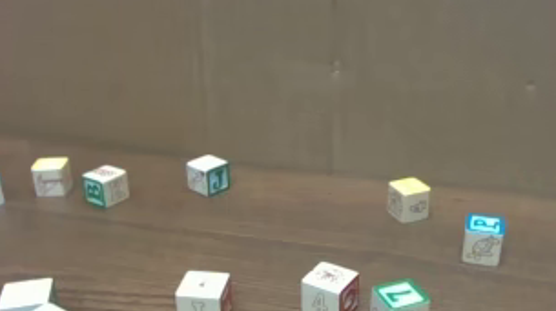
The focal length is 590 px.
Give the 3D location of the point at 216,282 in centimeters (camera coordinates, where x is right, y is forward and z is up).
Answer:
(-4.1, 40.0, -8.7)

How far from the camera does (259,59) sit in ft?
2.07

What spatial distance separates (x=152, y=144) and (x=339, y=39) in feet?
0.87

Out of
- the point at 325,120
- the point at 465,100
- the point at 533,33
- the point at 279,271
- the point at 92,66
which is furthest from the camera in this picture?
the point at 92,66

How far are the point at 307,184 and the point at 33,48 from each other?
1.224 feet

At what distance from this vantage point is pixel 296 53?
0.61 m

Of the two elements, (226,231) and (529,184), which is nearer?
(226,231)

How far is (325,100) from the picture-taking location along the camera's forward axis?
2.038 ft

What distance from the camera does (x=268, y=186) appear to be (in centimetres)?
61.6

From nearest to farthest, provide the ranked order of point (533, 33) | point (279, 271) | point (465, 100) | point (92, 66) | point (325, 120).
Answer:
1. point (279, 271)
2. point (533, 33)
3. point (465, 100)
4. point (325, 120)
5. point (92, 66)

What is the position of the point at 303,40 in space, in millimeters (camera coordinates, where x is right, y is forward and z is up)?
(27, 607, 115)

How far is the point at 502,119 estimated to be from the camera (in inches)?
22.26

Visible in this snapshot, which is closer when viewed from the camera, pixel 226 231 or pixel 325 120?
pixel 226 231

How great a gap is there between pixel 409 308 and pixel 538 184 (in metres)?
0.28

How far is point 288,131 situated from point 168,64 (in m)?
0.15

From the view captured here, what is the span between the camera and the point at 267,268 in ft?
1.54

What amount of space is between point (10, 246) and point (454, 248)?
1.245ft

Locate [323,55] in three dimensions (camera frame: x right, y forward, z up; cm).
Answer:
(4.7, 60.5, 10.0)

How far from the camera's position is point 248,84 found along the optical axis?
645mm

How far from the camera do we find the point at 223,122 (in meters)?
0.68

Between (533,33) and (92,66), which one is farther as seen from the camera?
(92,66)

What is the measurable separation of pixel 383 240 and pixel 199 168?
19.8 cm

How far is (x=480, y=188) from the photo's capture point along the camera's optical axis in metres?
0.60
